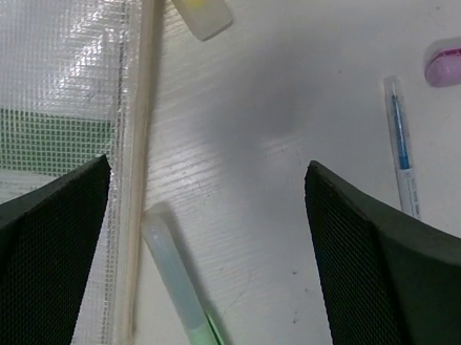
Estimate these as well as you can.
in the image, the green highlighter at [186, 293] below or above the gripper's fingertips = Below
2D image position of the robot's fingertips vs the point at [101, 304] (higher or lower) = Higher
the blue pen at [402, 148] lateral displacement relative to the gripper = Right: 11.5 cm
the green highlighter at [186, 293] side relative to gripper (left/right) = Left
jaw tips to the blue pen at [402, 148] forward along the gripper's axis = 6.4 cm
